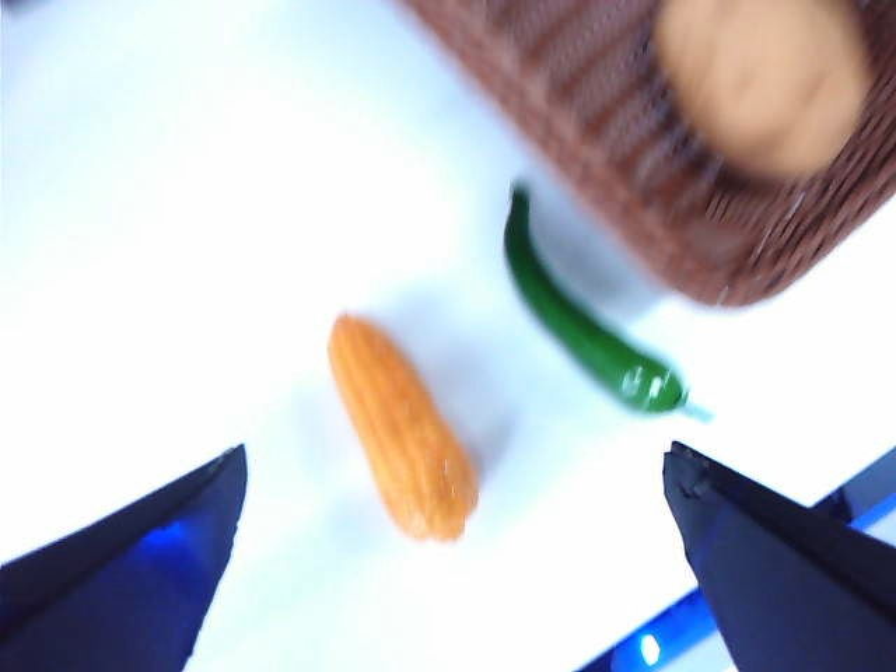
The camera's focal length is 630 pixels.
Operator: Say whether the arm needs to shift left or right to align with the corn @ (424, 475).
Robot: left
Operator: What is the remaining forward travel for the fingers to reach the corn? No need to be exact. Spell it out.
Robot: six inches
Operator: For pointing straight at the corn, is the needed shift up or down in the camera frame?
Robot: down
